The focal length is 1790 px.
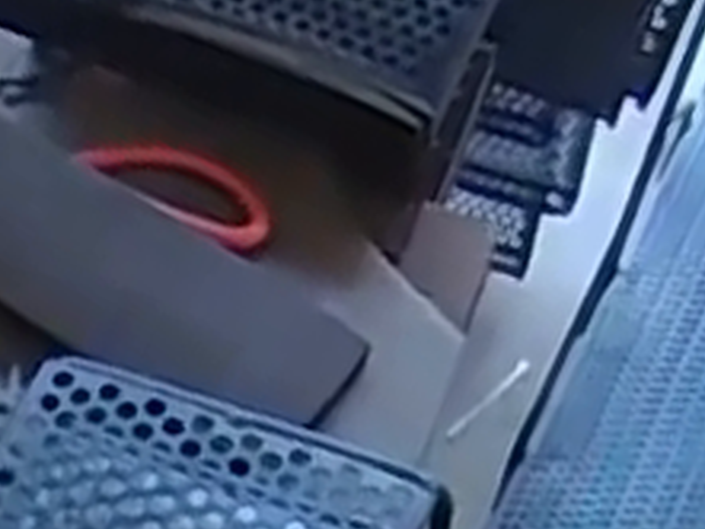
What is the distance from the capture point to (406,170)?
84.5cm

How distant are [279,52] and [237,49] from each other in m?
0.020

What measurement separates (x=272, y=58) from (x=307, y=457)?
25.3 centimetres

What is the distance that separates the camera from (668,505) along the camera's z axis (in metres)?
1.322

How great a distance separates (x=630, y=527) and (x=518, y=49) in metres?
0.354

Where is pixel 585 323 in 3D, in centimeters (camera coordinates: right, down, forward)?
(18.3, 4.7, 147.5)

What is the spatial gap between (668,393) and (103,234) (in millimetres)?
714

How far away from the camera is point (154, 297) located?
29.28 inches

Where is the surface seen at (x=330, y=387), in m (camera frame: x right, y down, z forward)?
(-0.010, 0.050, 0.742)

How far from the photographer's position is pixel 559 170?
4.574ft

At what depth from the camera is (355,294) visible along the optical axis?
2.517 ft

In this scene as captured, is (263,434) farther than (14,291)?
No

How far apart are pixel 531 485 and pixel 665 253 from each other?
0.288 metres

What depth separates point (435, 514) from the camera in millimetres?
625

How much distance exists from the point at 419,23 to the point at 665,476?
21.26 inches

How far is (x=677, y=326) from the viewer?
4.754ft

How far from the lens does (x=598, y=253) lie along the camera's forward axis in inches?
57.13

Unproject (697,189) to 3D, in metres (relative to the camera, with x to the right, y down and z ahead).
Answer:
(0.283, -0.063, 1.547)

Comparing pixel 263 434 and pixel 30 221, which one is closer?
pixel 263 434

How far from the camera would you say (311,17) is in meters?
0.905
